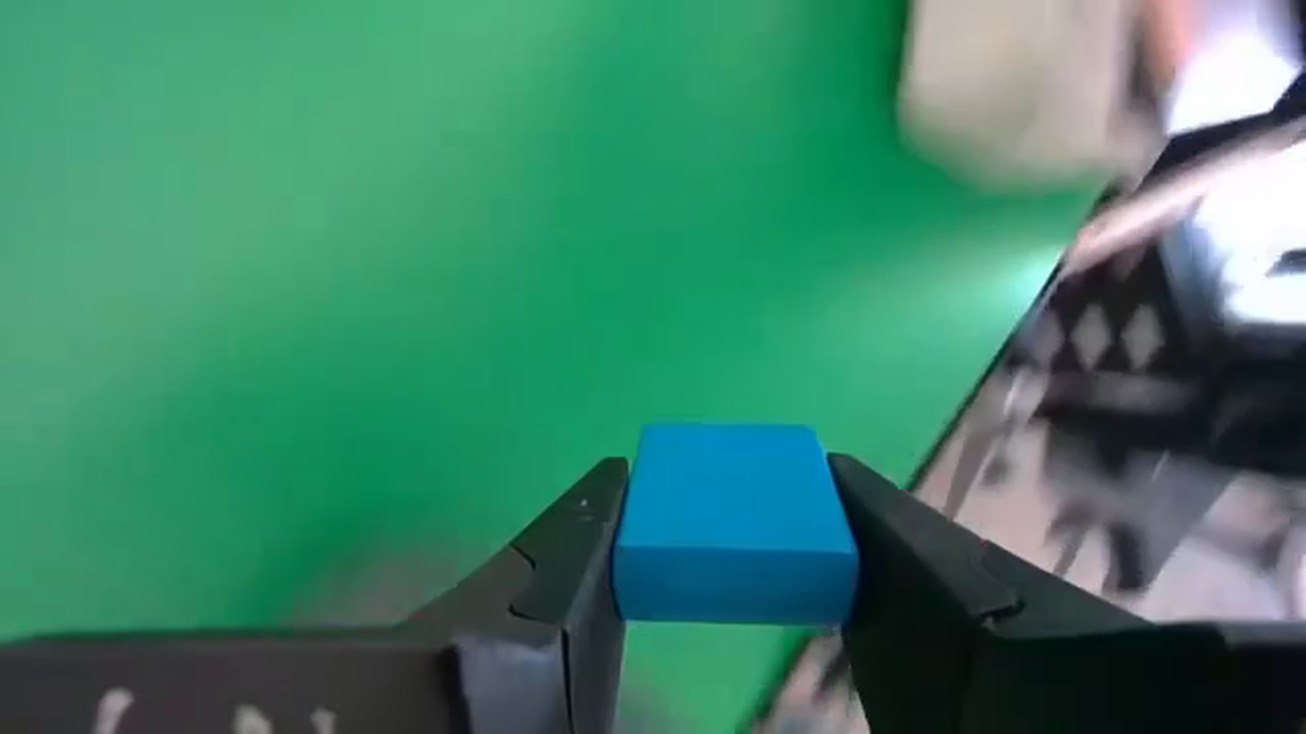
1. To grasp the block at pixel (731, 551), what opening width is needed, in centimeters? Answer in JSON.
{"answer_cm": 2.8}
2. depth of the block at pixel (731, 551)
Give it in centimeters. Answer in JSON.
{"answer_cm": 7.8}
